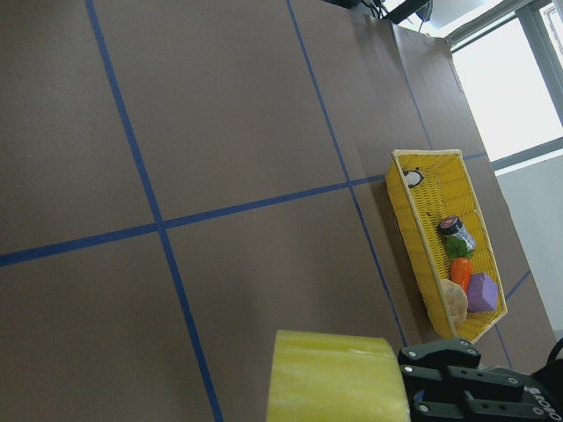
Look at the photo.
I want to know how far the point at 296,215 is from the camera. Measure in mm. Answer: 632 mm
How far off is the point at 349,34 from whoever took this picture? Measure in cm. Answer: 90.9 cm
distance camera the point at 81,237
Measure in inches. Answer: 16.1 in
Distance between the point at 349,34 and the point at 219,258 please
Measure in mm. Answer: 645 mm
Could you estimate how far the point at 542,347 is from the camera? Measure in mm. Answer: 1182 mm
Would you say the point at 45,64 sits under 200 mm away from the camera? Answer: no
